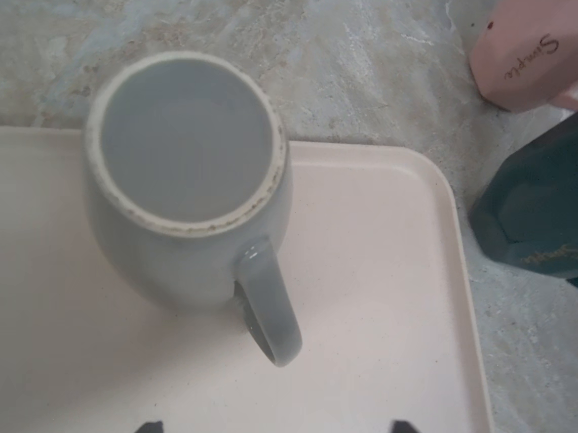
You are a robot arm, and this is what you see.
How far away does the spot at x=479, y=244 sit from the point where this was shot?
roughly 23.2 cm
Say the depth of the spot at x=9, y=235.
roughly 16.5 cm
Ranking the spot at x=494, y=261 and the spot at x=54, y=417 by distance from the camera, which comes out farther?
the spot at x=494, y=261
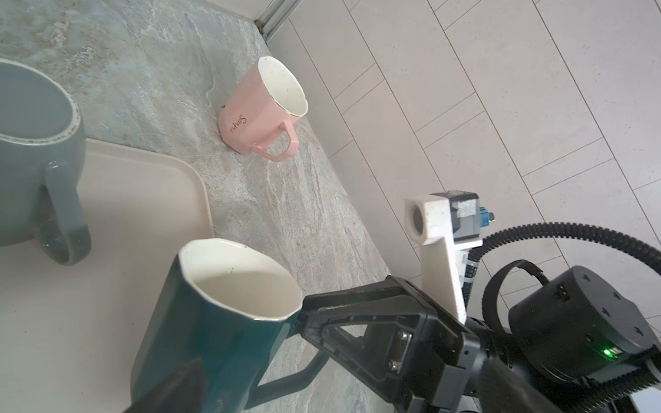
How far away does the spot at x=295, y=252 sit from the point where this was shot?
roughly 43.4 cm
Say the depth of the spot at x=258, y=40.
roughly 61.3 cm
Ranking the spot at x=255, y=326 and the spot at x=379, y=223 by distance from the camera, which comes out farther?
the spot at x=379, y=223
